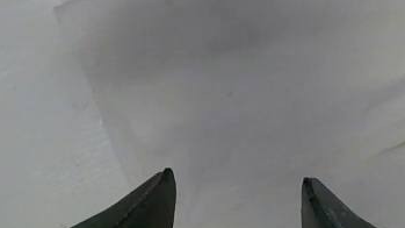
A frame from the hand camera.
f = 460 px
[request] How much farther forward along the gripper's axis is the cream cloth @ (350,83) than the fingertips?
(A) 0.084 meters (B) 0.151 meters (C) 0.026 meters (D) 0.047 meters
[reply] A
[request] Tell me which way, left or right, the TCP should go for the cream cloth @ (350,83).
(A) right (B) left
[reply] A
